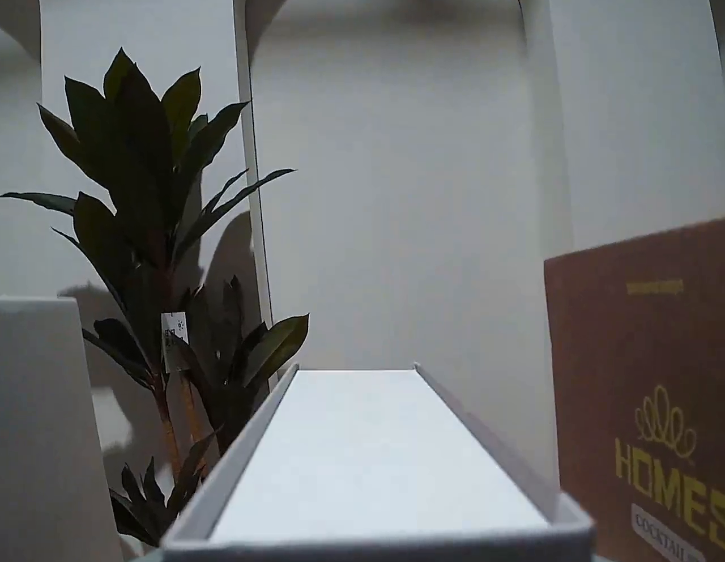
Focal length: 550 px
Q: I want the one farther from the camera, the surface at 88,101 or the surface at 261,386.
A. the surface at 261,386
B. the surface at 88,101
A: A
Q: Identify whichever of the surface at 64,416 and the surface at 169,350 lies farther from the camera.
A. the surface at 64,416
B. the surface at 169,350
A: B
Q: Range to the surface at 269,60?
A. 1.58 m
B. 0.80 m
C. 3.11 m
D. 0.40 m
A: A
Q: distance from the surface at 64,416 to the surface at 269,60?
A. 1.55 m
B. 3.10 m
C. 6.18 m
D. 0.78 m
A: A
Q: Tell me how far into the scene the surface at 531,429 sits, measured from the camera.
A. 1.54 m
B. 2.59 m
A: A
